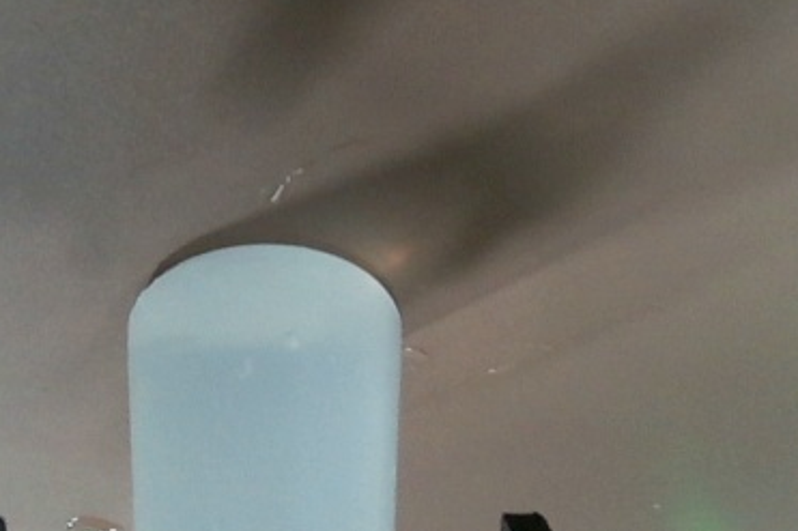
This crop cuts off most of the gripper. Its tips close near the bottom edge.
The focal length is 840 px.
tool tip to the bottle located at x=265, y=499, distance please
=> 0.9cm
